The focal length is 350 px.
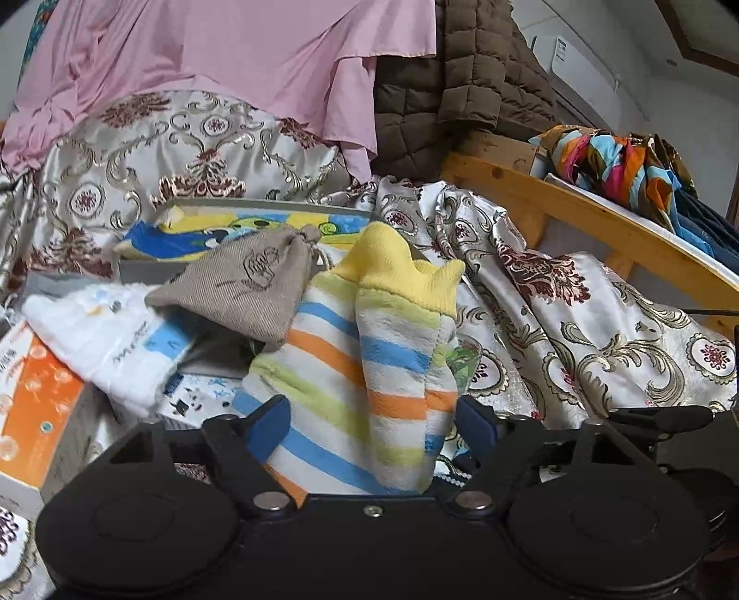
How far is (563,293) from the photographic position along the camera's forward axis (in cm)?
35.2

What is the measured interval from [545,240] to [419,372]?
52.4cm

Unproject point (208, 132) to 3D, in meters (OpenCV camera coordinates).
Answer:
(-0.304, -0.341, 0.515)

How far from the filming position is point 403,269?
17.0 cm

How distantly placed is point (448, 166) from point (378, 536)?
81.1 centimetres

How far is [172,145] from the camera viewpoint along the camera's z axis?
0.466 metres

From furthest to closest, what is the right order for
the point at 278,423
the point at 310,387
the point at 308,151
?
the point at 308,151 > the point at 310,387 > the point at 278,423

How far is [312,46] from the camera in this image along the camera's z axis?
2.632 ft

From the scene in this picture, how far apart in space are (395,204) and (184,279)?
468 millimetres

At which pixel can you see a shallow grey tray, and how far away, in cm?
[259, 208], 52.8 cm

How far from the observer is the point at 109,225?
0.370 m

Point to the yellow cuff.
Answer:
[378, 261]

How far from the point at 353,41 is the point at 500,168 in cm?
48.1

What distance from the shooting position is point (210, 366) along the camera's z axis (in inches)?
8.22

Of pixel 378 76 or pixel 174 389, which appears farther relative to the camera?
pixel 378 76

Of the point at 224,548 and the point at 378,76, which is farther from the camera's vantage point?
the point at 378,76

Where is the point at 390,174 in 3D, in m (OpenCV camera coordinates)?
(0.042, -0.348, 0.784)

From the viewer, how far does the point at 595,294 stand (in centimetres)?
33.8

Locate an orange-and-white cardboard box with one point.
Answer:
(35,406)

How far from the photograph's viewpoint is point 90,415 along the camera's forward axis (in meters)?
0.145

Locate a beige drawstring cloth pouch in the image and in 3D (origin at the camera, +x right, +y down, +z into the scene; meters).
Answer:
(245, 289), at (-0.073, -0.017, 0.186)
